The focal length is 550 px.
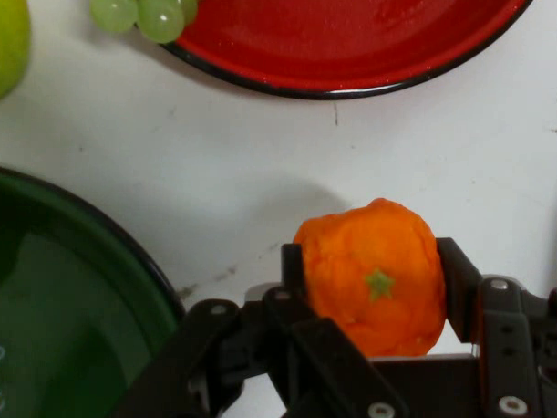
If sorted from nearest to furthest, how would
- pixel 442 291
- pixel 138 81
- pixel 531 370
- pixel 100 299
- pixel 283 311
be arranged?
pixel 531 370 < pixel 283 311 < pixel 442 291 < pixel 100 299 < pixel 138 81

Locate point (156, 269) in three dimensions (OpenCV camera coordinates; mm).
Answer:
(-49, 24, 221)

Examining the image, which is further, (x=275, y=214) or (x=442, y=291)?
(x=275, y=214)

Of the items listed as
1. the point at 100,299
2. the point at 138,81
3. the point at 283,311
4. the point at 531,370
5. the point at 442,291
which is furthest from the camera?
the point at 138,81

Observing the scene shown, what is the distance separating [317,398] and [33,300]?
175mm

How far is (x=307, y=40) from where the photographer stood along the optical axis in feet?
0.869

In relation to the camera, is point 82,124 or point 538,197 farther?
point 538,197

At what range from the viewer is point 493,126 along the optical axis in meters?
0.281

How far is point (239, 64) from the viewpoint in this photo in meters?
0.237

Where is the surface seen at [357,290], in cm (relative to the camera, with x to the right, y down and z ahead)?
(2.4, 2.5, 16.9)

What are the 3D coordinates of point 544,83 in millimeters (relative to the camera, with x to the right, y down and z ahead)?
(138, -65, 288)

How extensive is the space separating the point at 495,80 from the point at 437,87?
0.103 ft

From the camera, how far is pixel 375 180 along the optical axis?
270 millimetres

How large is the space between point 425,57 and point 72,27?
0.164 meters

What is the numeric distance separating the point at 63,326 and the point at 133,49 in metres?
0.130

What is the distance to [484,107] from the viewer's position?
0.926 ft

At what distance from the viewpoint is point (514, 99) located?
0.934 ft

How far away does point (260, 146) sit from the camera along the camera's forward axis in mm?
264

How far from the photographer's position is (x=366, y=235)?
0.178 meters

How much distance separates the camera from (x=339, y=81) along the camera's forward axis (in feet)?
0.788

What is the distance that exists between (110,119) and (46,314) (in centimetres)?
9.1

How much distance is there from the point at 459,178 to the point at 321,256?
130 mm
